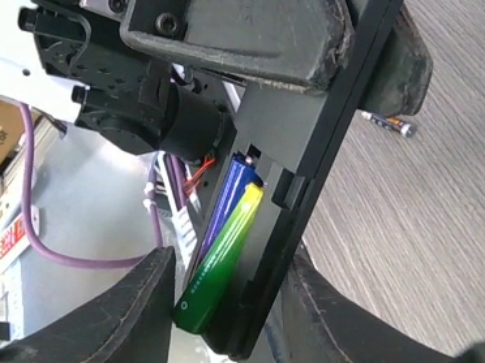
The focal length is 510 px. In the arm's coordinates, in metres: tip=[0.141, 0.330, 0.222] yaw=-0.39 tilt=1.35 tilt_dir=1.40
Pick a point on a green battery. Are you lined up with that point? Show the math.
Green battery: pixel (196, 307)
Spot straight below the gripper: (227, 258)
Offset right in the image: about 0.001 m
Offset up in the image: about -0.015 m
Image right, in the arm's axes = (cos(yaw), sin(yaw)) = (cos(-0.39), sin(-0.39)) = (0.925, -0.380)
Image up, in the arm's axes = (-sin(yaw), cos(yaw)) = (0.380, 0.925)
Move = offset right * image right + offset up * image up = 0.001 * (0.925, -0.380) + (-0.015) * (0.380, 0.925) = (-0.005, -0.014) m
Target = tip + move = (0.141, 0.330) + (-0.005, -0.014) = (0.136, 0.316) m
Distance to move = sqrt((-0.005)^2 + (-0.014)^2) = 0.015 m
Lined up (within 0.02 m)? 0.015 < 0.02, so yes
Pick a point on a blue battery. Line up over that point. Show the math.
Blue battery: pixel (241, 174)
Spot straight below the gripper: (227, 258)
Offset right in the image: about 0.020 m
Offset up in the image: about 0.017 m
Image right, in the arm's axes = (cos(yaw), sin(yaw)) = (cos(-0.39), sin(-0.39)) = (0.925, -0.380)
Image up, in the arm's axes = (-sin(yaw), cos(yaw)) = (0.380, 0.925)
Move = offset right * image right + offset up * image up = 0.020 * (0.925, -0.380) + 0.017 * (0.380, 0.925) = (0.025, 0.008) m
Target = tip + move = (0.141, 0.330) + (0.025, 0.008) = (0.166, 0.338) m
Distance to move = sqrt(0.025^2 + 0.008^2) = 0.026 m
Already lined up (within 0.02 m)? 0.026 >= 0.02, so no
